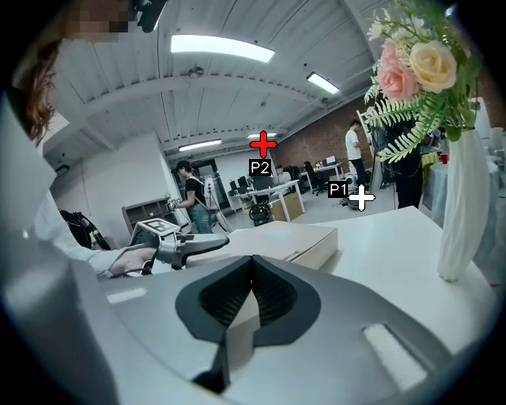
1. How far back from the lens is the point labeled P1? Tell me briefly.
The point labeled P1 sits 1.72 m from the camera.
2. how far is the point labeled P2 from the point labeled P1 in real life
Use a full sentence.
The real-world distance between the point labeled P1 and the point labeled P2 is approximately 4.24 m.
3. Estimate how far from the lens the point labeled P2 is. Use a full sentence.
The point labeled P2 appears at a camera distance of 4.92 m.
